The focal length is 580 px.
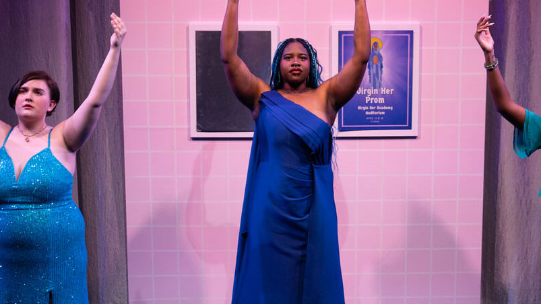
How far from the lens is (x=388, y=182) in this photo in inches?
143

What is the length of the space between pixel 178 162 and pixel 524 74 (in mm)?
2398

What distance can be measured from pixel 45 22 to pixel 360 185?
92.8 inches

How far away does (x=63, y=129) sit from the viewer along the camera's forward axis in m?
2.55

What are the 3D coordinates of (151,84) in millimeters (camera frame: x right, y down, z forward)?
(-731, -418, 3639)

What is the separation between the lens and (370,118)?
3.58 meters

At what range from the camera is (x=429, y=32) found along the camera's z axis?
3.55m

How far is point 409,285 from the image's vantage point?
12.1ft

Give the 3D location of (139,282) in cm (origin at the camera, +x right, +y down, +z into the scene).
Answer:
(-83, 83, 376)

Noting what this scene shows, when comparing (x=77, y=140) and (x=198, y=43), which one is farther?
(x=198, y=43)

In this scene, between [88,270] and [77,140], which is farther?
[88,270]

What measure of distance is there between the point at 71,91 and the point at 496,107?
277cm

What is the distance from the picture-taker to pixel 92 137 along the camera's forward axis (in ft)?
13.3

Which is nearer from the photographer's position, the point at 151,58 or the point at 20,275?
the point at 20,275

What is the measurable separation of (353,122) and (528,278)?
1678 mm

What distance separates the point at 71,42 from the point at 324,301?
267 centimetres

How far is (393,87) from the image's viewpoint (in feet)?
11.7

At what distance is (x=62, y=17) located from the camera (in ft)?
12.9

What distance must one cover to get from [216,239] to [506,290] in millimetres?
2023

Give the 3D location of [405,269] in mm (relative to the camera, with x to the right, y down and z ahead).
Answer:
(867, 752, 3675)

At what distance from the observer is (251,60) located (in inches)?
141
